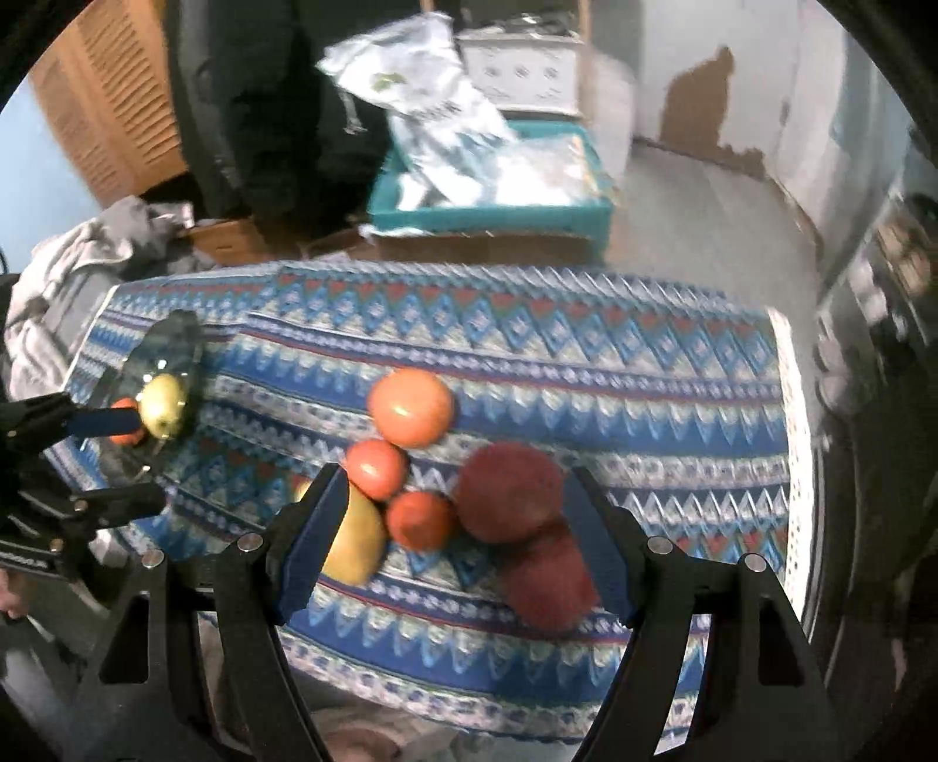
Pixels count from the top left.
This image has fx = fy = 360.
**Question:** Find a big orange fruit and give the pixel. (Use absent if it's out of view.)
**Answer:** [410, 407]

**Question:** Where in the image can you see a yellow apple? (Use absent if it's out of view.)
**Answer:** [162, 407]

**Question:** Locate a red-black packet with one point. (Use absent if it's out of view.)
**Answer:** absent

